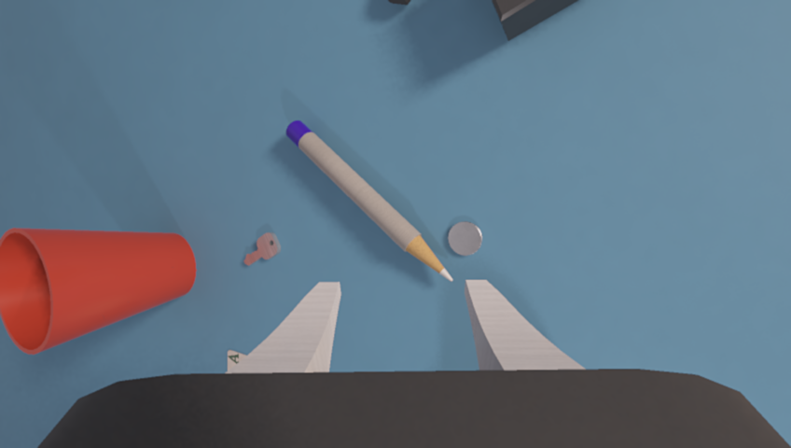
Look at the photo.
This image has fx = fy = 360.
Identify whether the cup at x=85, y=280 is left or right of the gripper in the image.
A) left
B) right
A) left
Relative to the gripper's current aim, how far over and up or down is pixel x=109, y=63?
A) right 28.2 cm, then down 2.9 cm
B) left 28.2 cm, then down 2.9 cm
C) left 28.2 cm, then up 2.9 cm
D) right 28.2 cm, then up 2.9 cm
C) left 28.2 cm, then up 2.9 cm
Left of the end effector or right of it, where's the coin at x=464, y=238?
A) left
B) right
B) right
In tool terms, how much left/right and up/down until the tool tip points at pixel x=706, y=148?
A) right 13.6 cm, then up 1.6 cm
B) left 13.6 cm, then up 1.6 cm
A) right 13.6 cm, then up 1.6 cm
Horizontal alignment with the marker at x=364, y=195 requires moving which way, left or right?
A) right
B) left
B) left
Give me the in-plane correction for aiming the gripper at pixel x=373, y=295.
A) left 1.7 cm, then down 9.3 cm
B) left 1.7 cm, then up 9.3 cm
A) left 1.7 cm, then down 9.3 cm
Distance, please: fingertips to the key at x=265, y=248.
A) 19.7 cm
B) 41.6 cm
C) 87.9 cm
A) 19.7 cm
How far ahead, along the approach direction, is the marker at x=364, y=195 from the gripper fingers?
A) 36.7 cm
B) 11.9 cm
C) 20.9 cm
D) 64.5 cm
B) 11.9 cm
